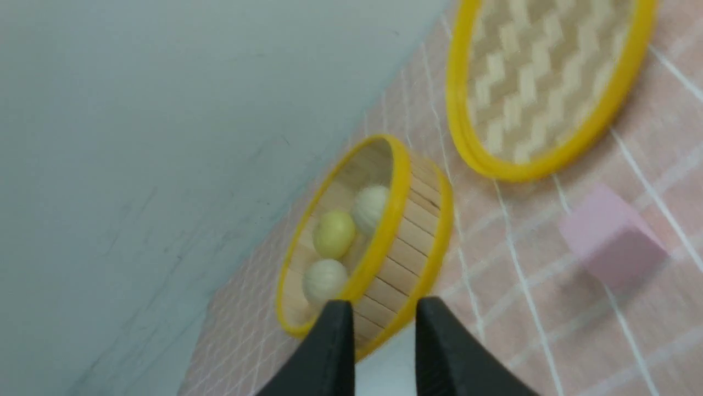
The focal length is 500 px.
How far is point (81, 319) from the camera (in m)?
1.197
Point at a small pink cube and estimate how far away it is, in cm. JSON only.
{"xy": [616, 246], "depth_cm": 26.0}
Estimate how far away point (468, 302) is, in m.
0.388
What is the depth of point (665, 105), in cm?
31.0
